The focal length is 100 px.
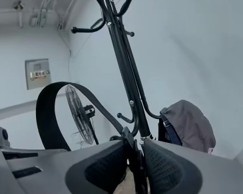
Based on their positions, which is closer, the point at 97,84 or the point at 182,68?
the point at 182,68

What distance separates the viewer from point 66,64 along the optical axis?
2.06m

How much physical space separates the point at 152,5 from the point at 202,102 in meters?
0.92

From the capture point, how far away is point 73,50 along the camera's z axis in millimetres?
1939

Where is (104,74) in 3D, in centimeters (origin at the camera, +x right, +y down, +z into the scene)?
(-23.6, -30.7, 134.7)

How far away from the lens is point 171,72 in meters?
0.71

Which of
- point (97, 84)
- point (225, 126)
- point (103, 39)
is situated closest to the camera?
point (225, 126)

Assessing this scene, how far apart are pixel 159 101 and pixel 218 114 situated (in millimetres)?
478

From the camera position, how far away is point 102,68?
135.0cm

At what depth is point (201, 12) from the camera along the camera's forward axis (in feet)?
1.43

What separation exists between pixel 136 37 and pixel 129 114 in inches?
32.72

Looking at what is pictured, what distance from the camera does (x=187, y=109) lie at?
25.0cm

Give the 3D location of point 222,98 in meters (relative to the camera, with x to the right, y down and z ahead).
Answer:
(0.667, 0.016, 0.489)

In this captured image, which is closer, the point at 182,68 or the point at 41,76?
the point at 182,68

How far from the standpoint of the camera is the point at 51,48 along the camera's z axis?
73.71 inches

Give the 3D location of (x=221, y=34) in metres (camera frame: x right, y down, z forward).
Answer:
(0.633, -0.401, 0.399)

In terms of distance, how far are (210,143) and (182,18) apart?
819 millimetres

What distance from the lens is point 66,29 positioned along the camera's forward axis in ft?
6.76

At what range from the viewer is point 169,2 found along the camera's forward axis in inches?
22.25

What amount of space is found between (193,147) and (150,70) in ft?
2.37

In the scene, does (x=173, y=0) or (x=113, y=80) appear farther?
(x=113, y=80)

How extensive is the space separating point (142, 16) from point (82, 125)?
4.800 ft

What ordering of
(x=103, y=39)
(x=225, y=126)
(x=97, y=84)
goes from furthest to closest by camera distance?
(x=97, y=84), (x=103, y=39), (x=225, y=126)
